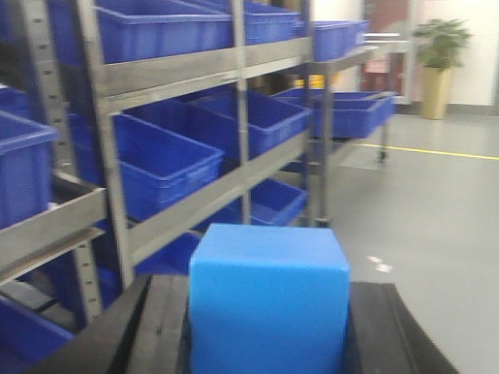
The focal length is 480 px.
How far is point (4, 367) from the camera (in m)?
1.313
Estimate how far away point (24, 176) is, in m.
0.868
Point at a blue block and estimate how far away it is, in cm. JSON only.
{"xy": [269, 290], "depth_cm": 10.0}
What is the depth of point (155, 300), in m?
0.104
